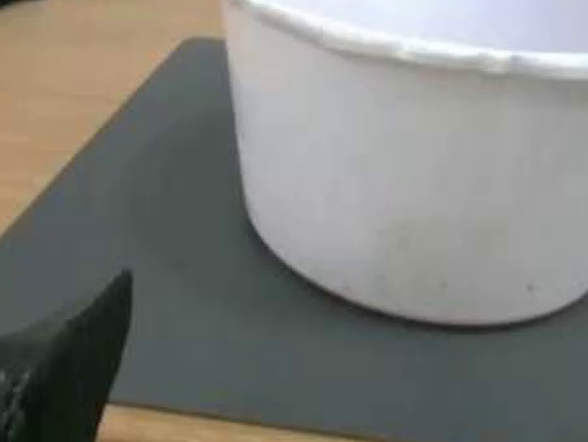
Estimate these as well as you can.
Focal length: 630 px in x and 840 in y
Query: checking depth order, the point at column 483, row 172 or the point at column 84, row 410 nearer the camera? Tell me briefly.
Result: The point at column 84, row 410 is nearer.
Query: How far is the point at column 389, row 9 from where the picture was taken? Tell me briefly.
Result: Roughly 41.2cm from the viewpoint.
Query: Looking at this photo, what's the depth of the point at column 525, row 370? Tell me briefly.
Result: Somewhere near 24.1cm.
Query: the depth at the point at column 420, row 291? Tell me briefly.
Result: About 25.4cm from the camera.
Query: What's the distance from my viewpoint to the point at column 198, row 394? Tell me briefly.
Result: Approximately 22.7cm.
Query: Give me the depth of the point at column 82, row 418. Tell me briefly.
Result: 10.3cm, roughly.
